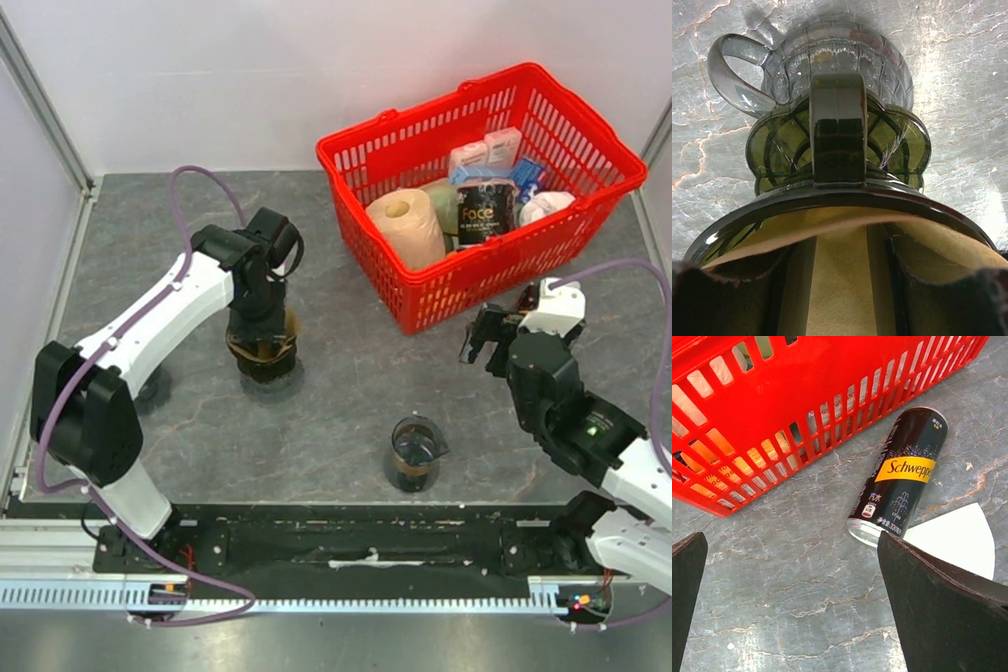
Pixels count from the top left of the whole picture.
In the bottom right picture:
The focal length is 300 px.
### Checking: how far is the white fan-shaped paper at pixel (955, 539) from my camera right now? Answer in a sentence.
The camera is separated from the white fan-shaped paper at pixel (955, 539) by 33.1cm.

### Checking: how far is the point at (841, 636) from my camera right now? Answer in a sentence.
The camera is separated from the point at (841, 636) by 30.1cm.

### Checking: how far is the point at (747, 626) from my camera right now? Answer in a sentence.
The camera is separated from the point at (747, 626) by 30.8cm.

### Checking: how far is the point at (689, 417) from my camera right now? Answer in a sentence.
The camera is separated from the point at (689, 417) by 18.3cm.

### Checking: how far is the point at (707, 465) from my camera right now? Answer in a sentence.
The camera is separated from the point at (707, 465) by 23.6cm.

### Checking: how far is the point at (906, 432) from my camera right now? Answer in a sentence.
The camera is separated from the point at (906, 432) by 32.1cm.

